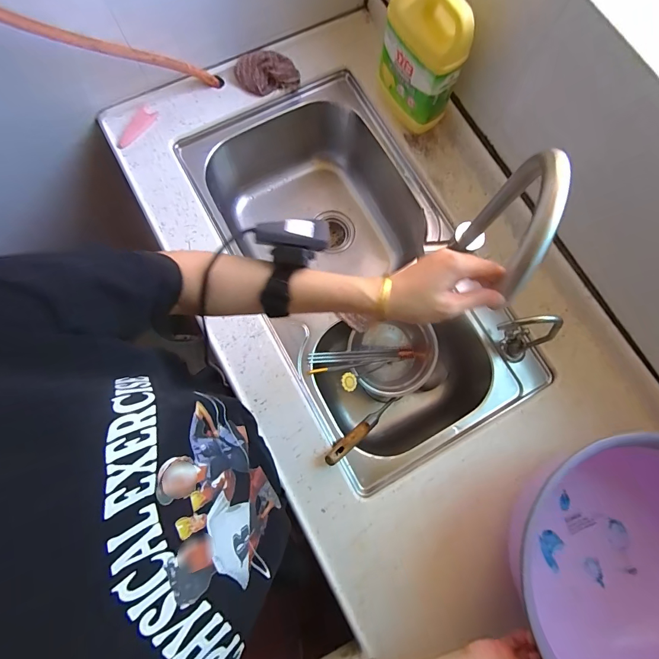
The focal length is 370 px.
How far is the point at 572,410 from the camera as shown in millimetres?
603

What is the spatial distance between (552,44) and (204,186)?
1.955ft

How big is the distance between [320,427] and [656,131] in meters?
0.636

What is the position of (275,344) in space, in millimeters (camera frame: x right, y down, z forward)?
(-92, 26, 629)

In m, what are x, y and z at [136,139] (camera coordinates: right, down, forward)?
(-0.363, -0.356, 0.688)

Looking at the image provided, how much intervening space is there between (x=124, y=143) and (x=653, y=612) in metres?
1.133

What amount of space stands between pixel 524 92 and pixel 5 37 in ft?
2.416

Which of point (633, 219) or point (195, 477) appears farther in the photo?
point (633, 219)

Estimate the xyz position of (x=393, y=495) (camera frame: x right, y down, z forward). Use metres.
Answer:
(0.100, 0.261, 0.579)

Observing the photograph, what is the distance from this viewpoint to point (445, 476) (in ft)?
1.906

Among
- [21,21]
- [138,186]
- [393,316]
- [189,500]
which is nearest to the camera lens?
[189,500]

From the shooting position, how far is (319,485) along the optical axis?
1.897ft

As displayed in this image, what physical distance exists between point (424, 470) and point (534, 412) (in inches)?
8.19

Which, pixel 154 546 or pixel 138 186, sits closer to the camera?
pixel 154 546

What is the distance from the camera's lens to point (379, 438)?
738 mm

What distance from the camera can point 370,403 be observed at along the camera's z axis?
2.624 feet

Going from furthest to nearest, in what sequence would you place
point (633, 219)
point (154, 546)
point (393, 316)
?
point (633, 219) → point (393, 316) → point (154, 546)

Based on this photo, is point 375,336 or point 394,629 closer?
point 394,629

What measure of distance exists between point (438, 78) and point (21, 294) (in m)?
0.623

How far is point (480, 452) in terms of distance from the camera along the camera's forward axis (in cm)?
59.2

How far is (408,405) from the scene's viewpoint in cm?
78.9

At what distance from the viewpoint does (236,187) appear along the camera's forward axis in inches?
34.18

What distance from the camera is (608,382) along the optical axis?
599 millimetres
